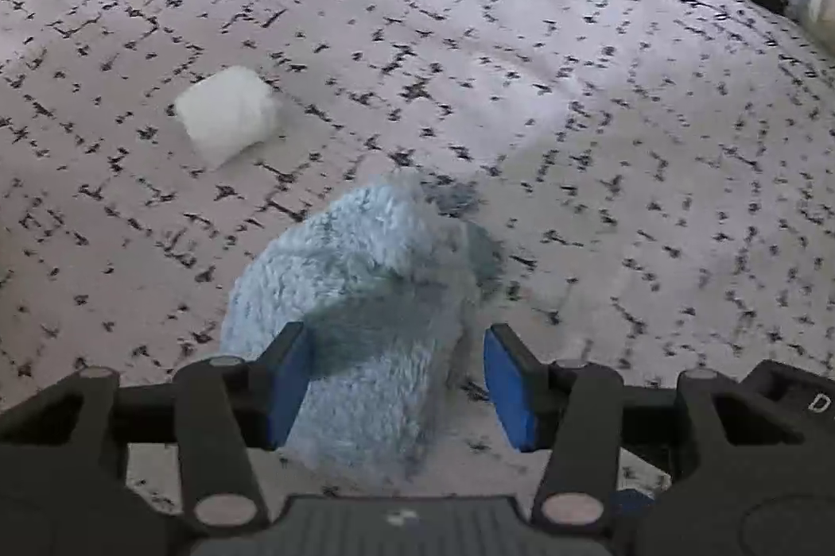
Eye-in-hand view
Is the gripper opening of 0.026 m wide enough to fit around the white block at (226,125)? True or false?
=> False.
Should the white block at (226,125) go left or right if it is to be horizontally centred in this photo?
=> right
